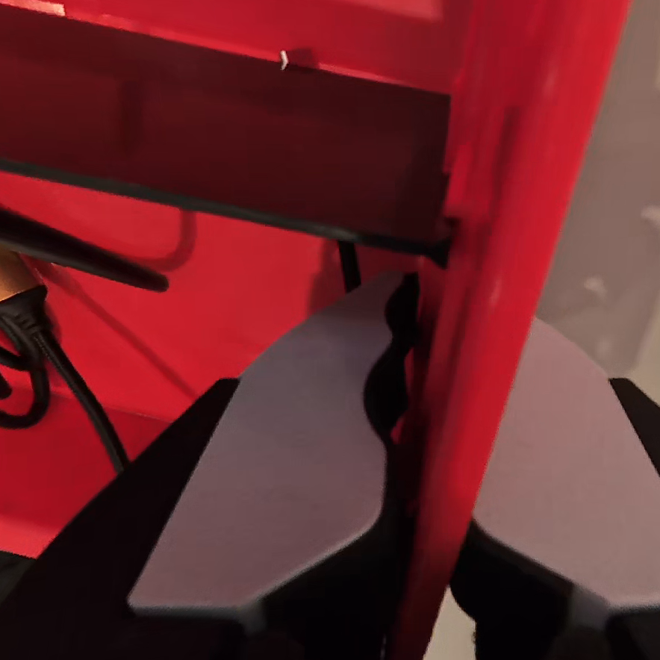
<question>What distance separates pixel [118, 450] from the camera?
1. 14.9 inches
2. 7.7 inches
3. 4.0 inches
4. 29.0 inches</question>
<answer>2</answer>
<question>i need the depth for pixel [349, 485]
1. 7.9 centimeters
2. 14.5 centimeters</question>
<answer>1</answer>
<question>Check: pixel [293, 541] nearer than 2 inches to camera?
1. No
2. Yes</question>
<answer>1</answer>
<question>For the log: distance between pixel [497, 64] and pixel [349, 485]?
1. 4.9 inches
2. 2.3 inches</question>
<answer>2</answer>
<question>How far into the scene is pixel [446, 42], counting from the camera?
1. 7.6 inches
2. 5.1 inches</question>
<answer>2</answer>
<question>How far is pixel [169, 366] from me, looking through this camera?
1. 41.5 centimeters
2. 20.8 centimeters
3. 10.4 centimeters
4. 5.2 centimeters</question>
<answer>2</answer>
